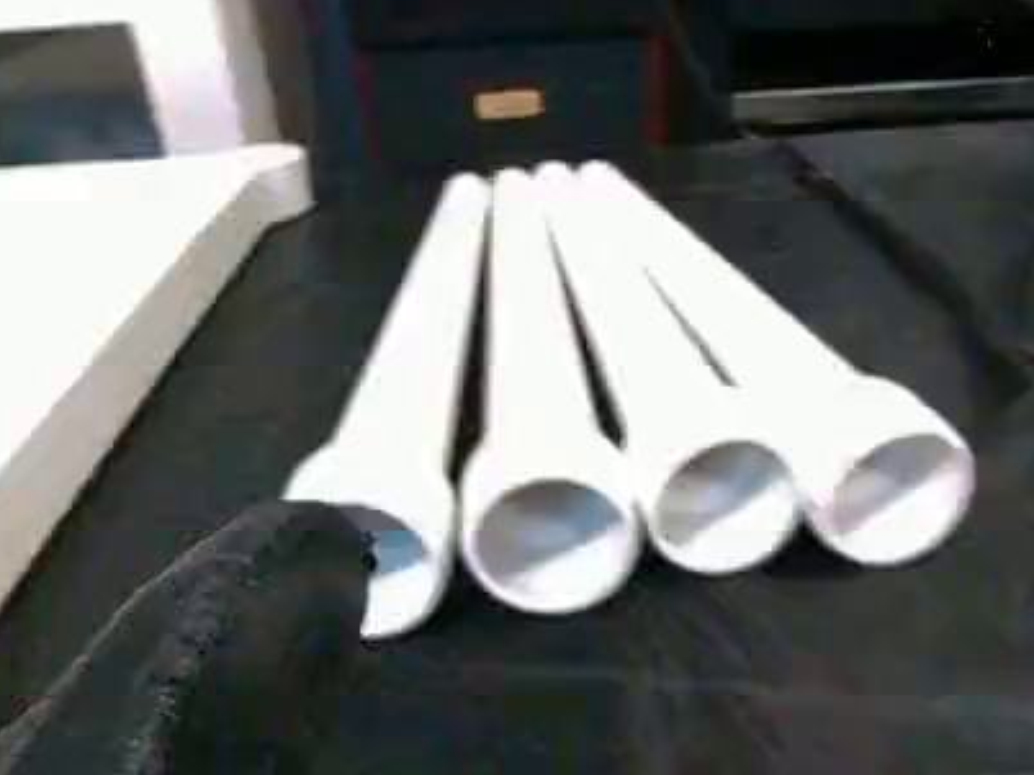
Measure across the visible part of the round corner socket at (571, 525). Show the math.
True size ≈ 5.5 cm
Endpoints: (461, 529), (638, 524)
Size in pixels = √((638 - 461)² + (529 - 524)²) = 177 px
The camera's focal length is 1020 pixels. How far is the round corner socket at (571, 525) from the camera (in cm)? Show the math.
Depth = focal length × true size / size in pixels = 1020 × 5.5 / 177 = 31.7 cm
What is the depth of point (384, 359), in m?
0.41
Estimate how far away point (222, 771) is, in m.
0.07
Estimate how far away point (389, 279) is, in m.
0.59
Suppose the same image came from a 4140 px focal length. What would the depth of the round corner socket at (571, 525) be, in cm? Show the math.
Depth = focal length × true size / size in pixels = 4140 × 5.5 / 177 = 128.6 cm
